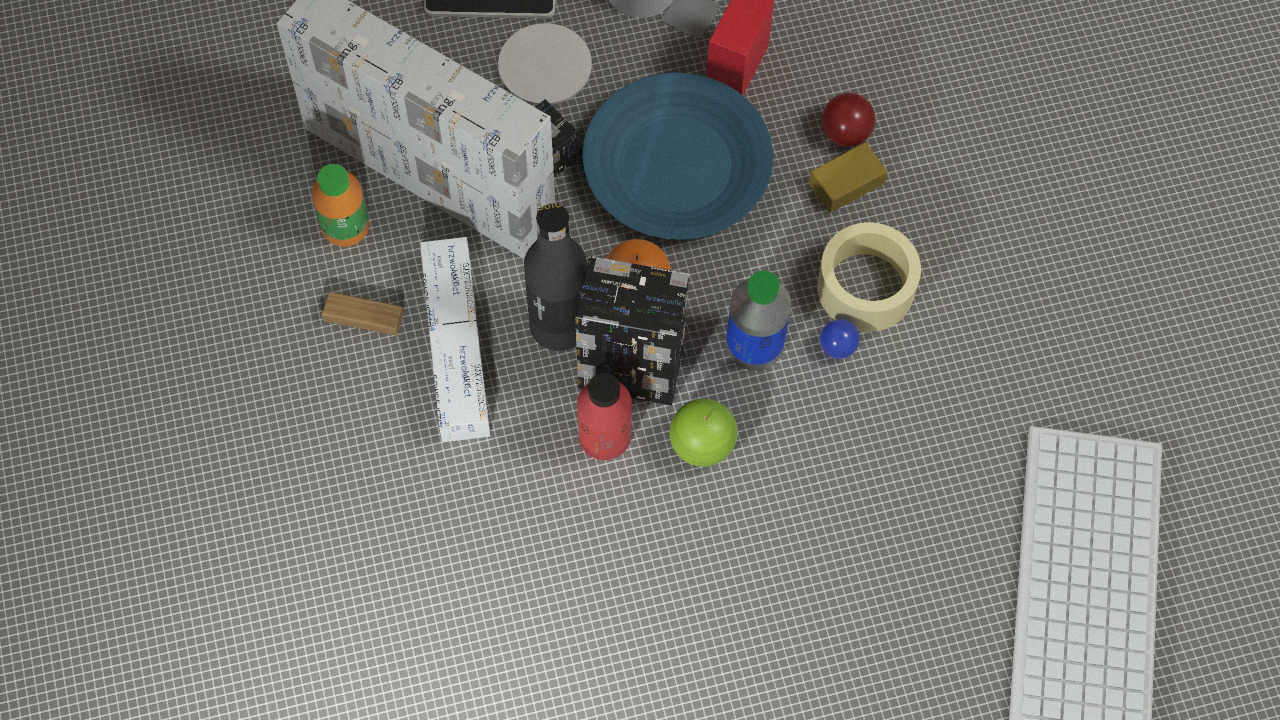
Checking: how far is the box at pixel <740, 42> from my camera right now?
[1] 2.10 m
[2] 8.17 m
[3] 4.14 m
1
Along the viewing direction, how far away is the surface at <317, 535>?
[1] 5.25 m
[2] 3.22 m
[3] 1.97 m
3
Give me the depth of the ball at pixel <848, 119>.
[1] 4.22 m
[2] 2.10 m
2
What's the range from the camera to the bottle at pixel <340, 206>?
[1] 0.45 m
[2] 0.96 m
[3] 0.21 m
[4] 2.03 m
4
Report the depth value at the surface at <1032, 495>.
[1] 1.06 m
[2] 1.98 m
2
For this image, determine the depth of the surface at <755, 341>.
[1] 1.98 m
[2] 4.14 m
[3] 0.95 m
1
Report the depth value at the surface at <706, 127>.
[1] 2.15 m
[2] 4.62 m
1
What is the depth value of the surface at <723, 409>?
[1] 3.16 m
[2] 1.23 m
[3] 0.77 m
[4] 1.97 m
4
